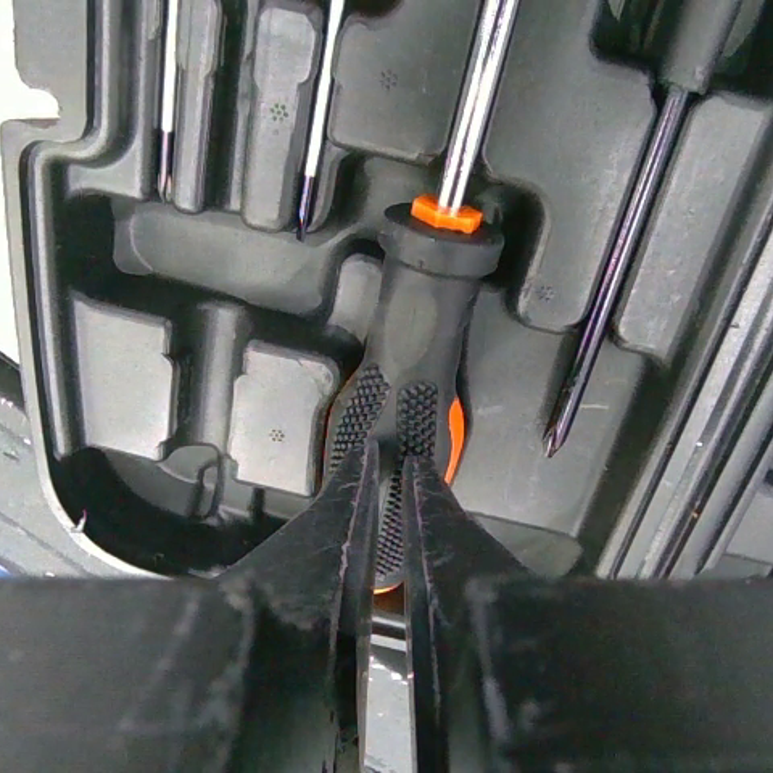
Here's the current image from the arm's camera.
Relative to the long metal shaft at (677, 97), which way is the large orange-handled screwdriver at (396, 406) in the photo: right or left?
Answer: left
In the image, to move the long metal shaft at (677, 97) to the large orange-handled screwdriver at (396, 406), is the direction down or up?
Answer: down
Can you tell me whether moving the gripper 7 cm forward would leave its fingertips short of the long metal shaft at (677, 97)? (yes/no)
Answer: No.
